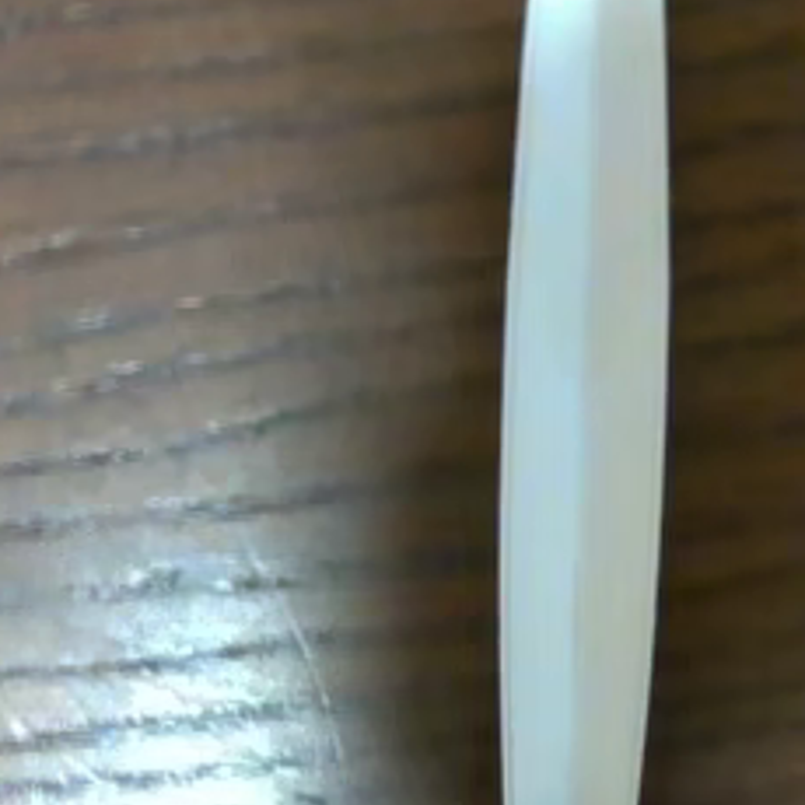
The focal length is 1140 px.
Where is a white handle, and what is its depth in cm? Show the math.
Position in the image: (589, 271)
Edge pixels: (503, 572), (654, 575)
Span in pixels = sqrt((654 - 503)**2 + (575 - 572)**2) = 151 px
Actual span ~ 1.1 cm
Depth = focal length * actual span / span in pixels = 1140 * 1.1 / 151 = 8.3 cm
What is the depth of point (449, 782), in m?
0.093
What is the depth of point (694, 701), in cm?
9.0
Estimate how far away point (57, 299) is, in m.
0.082
